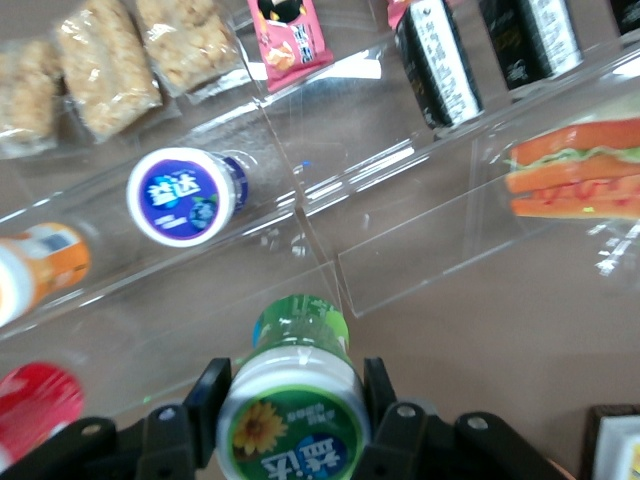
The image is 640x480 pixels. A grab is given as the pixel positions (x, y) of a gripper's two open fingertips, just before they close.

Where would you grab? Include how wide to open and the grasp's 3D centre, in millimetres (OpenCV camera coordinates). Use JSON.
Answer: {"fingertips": [[175, 132], [214, 252]], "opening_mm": 77, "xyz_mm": [-81, -29, 240]}

